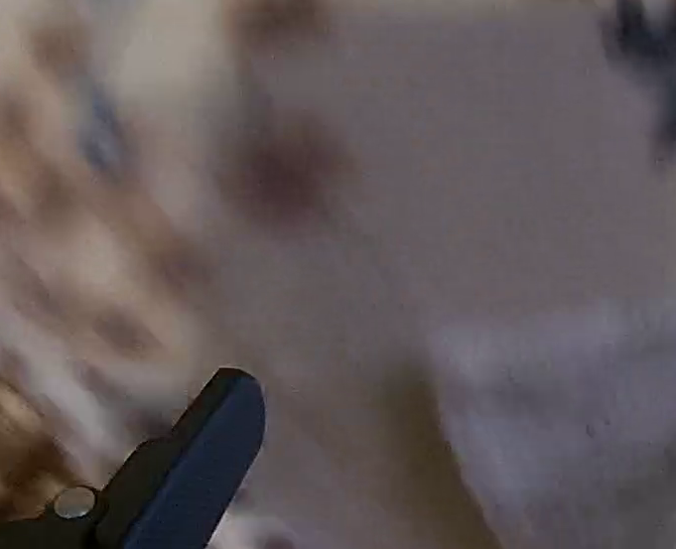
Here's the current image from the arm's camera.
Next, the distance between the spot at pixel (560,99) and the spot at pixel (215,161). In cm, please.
6.7 cm
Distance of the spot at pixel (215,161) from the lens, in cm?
11.4 cm
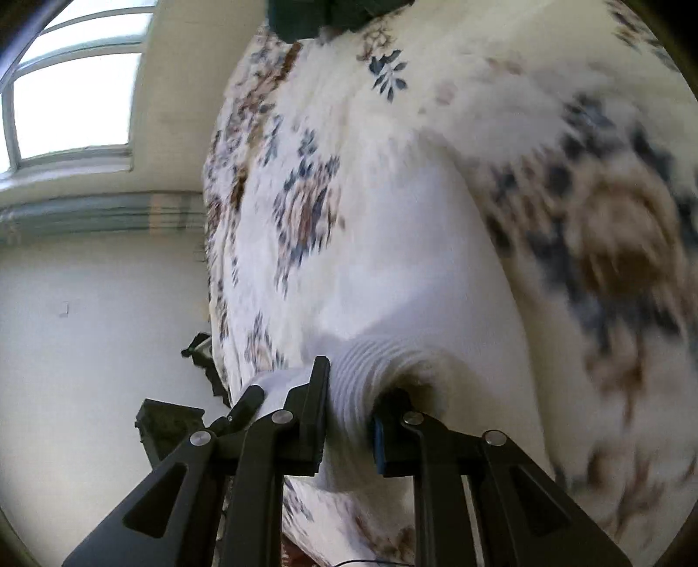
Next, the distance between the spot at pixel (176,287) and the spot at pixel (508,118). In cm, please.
199.7 cm
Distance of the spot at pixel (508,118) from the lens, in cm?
15.8 cm
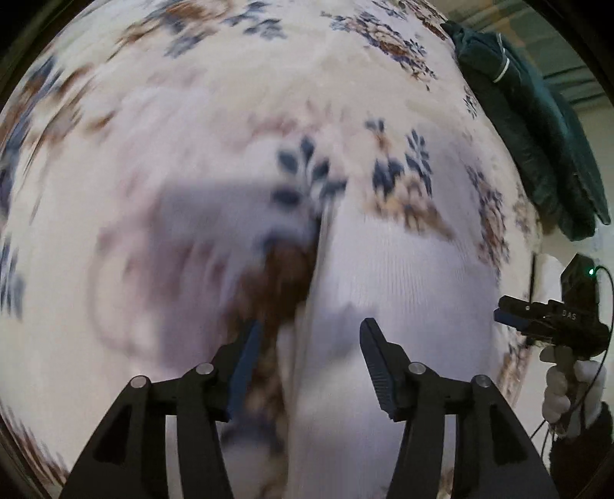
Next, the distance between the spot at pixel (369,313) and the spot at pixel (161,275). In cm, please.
15.2 cm
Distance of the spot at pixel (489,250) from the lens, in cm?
31.4 cm
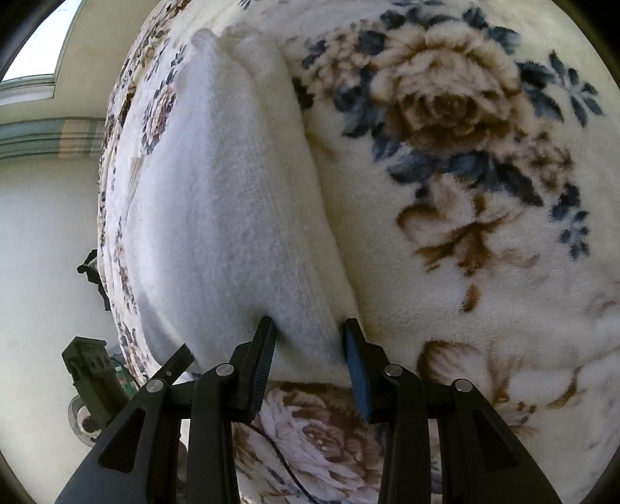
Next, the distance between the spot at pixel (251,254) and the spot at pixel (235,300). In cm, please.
3.1 cm
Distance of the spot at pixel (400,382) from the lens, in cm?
7.0 cm
